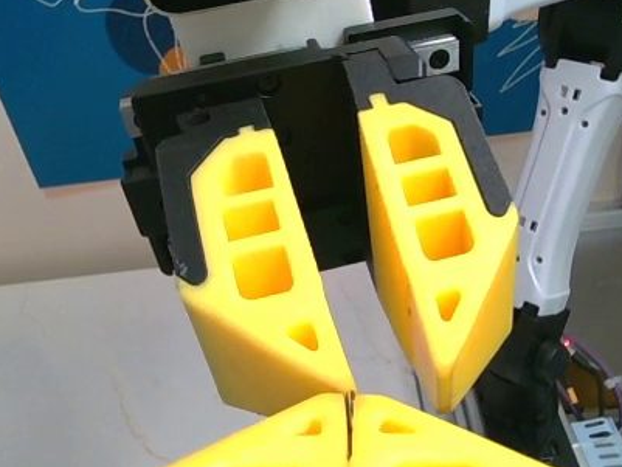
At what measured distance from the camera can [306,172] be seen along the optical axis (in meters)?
0.17

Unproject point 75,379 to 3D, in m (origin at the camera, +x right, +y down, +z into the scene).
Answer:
(-0.263, 0.162, 0.703)

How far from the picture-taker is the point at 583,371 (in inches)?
23.37

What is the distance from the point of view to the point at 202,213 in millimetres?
125

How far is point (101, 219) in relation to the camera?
0.84 m

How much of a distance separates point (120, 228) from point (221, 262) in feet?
2.54

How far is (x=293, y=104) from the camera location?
15.3 cm

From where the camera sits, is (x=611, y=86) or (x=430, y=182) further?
(x=611, y=86)

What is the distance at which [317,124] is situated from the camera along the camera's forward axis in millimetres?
157

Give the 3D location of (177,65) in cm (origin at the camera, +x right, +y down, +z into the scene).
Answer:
(-15.7, -19.8, 71.8)

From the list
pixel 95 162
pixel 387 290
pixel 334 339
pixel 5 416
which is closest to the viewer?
pixel 334 339

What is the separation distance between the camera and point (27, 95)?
2.436 ft

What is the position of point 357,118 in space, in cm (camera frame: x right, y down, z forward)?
(1.1, -2.7, 14.2)

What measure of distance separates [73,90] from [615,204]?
0.71 meters

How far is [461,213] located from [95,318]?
73.3 cm

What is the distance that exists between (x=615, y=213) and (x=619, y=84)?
1.438 ft

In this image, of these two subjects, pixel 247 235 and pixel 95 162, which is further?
pixel 95 162

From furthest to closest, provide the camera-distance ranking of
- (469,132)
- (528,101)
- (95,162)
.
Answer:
(95,162), (528,101), (469,132)

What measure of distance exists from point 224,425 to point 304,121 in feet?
1.72

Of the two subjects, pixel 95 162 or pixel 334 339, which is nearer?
pixel 334 339

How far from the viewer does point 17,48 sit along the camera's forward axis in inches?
27.96

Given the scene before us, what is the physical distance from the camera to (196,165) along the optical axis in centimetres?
13.4

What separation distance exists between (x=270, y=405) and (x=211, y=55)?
0.310 ft
